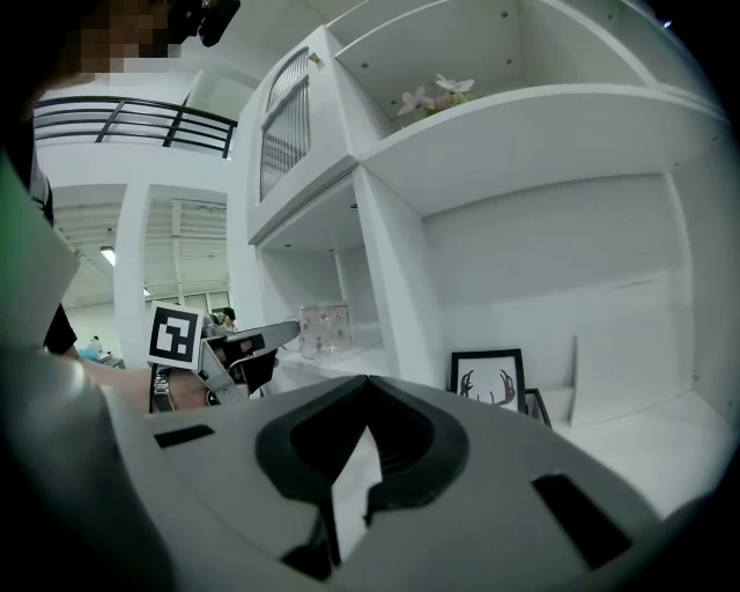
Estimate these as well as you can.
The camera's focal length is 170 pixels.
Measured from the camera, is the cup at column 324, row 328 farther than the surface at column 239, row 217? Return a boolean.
False
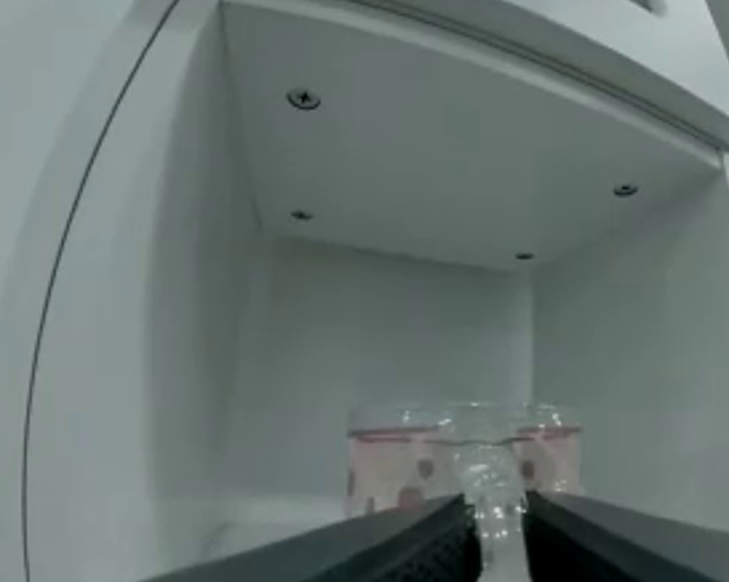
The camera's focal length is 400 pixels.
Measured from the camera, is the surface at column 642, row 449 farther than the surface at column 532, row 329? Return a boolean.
False
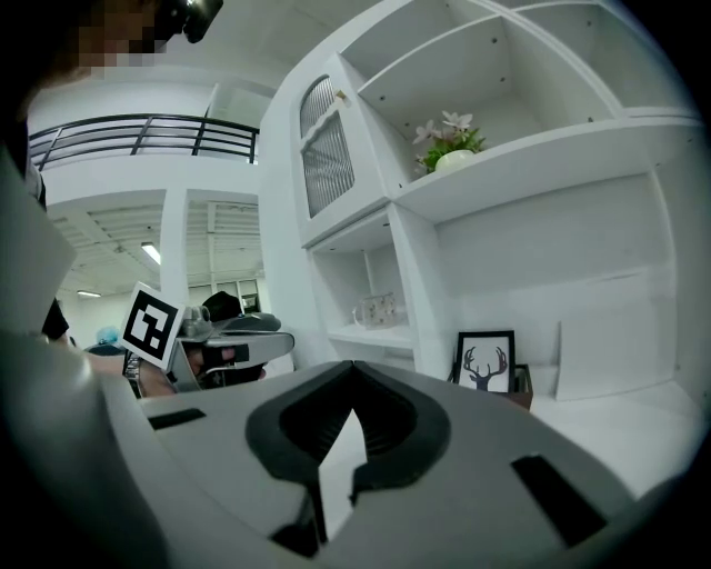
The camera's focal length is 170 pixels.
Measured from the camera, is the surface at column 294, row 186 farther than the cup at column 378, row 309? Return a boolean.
True
